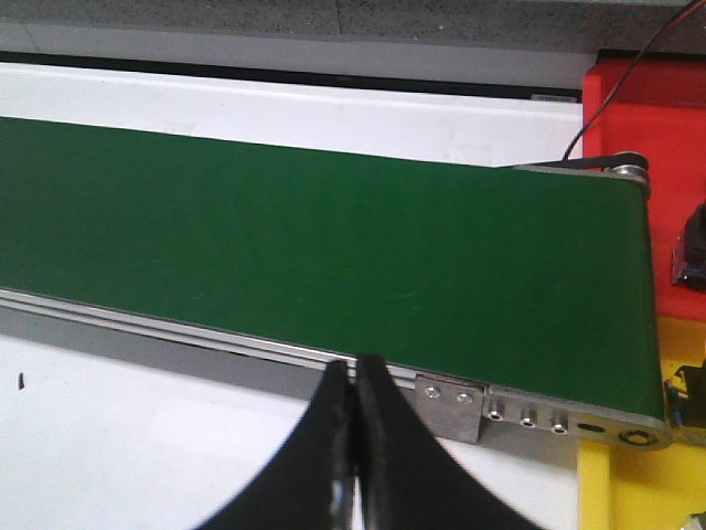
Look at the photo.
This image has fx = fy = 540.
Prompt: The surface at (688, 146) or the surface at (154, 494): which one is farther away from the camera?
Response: The surface at (688, 146) is the more distant one.

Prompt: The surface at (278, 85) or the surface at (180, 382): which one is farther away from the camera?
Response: The surface at (278, 85) is the more distant one.

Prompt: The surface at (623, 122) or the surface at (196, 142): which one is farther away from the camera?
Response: The surface at (623, 122) is the more distant one.

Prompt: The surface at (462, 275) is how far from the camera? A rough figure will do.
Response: Depth: 30 cm.

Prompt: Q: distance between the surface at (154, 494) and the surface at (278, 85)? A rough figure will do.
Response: Roughly 39 cm in a straight line.

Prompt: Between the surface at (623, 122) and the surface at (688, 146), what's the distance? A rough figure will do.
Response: It comes to 5 cm.

